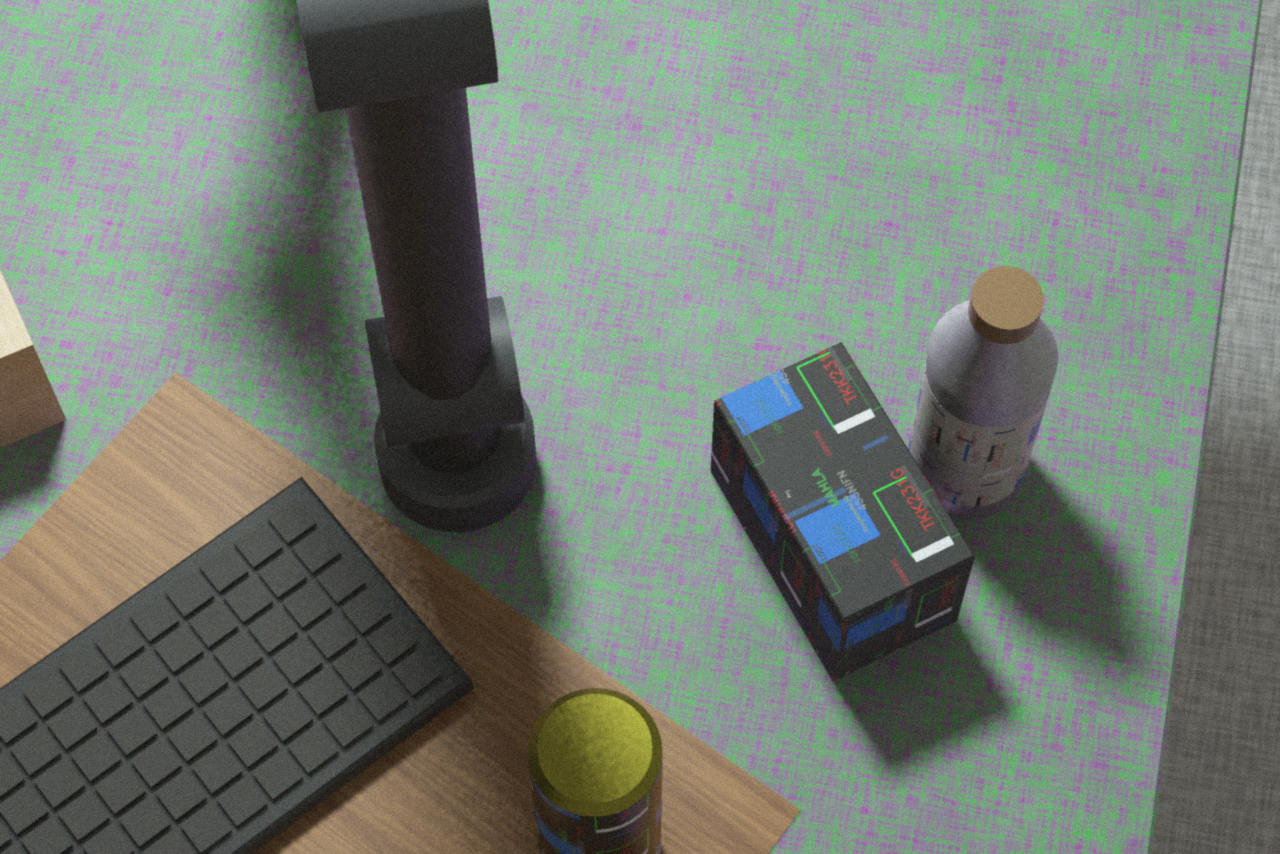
The bottle at 984,394 appears at a camera distance of 110.6 centimeters.
Seen from the camera, the can at 596,775 lies at a depth of 101.5 centimeters.
Along the camera's viewing axis, the box at 839,511 is 113.1 centimeters out.
